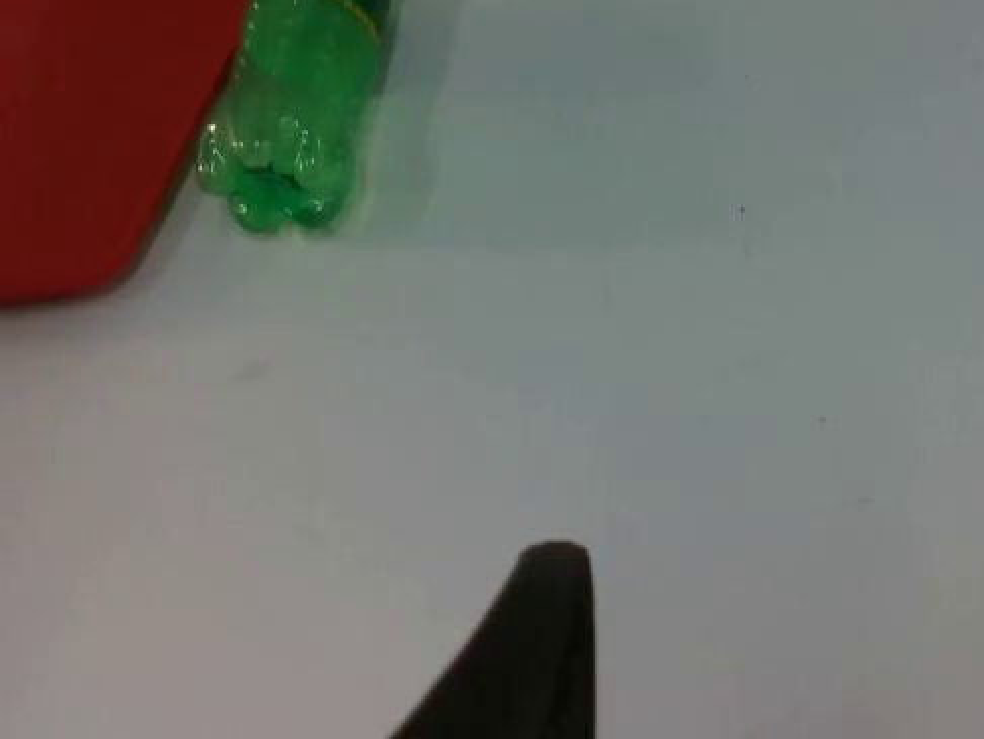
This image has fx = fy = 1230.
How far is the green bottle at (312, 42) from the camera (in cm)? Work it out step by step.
Physical span ~ 6.2 cm
Opposite edges: (244, 26), (383, 60)
Apparent span = sqrt((383 - 244)**2 + (60 - 26)**2) = 143 px
Depth = focal length * physical span / apparent span = 1230 * 6.2 / 143 = 53.3 cm
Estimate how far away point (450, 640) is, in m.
0.41
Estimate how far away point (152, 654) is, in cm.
41.3
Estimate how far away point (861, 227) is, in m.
0.53
